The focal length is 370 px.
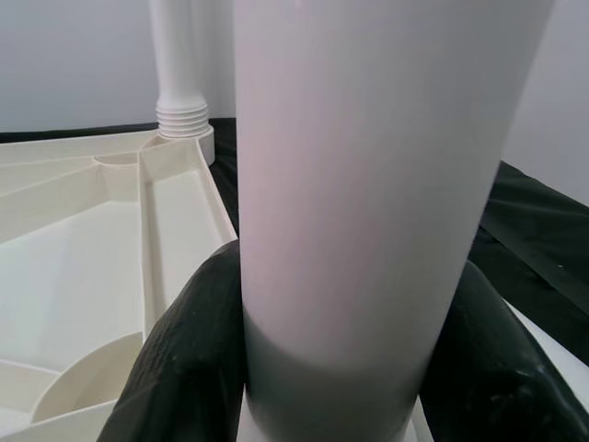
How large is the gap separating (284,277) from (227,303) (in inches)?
0.55

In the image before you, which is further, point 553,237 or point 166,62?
point 166,62

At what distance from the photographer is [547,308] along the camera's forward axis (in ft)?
0.729

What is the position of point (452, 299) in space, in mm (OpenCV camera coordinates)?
(28, 15, 65)

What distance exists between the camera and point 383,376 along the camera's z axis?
0.196 ft

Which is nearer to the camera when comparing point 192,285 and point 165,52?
point 192,285

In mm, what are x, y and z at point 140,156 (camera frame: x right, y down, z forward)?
(-139, -55, 338)

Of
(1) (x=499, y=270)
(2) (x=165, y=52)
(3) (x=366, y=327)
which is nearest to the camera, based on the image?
(3) (x=366, y=327)

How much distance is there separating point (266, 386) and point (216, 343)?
0.053ft

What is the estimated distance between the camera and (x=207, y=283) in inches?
2.63

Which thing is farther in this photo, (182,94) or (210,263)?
(182,94)

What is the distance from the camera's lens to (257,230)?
5.7cm

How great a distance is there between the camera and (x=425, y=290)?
0.055 m

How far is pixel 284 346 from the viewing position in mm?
60

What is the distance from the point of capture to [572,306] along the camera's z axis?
22.4 cm

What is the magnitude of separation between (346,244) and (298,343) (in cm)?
1.8

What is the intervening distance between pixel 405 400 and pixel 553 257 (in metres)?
0.259

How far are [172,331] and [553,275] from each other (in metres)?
0.270

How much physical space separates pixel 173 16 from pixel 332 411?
1.406 ft

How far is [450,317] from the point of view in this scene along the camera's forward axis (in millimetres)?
62

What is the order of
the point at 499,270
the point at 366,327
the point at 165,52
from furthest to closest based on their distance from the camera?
1. the point at 165,52
2. the point at 499,270
3. the point at 366,327

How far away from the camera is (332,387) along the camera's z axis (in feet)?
0.198

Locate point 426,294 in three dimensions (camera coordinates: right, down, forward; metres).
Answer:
(0.020, 0.012, 0.055)
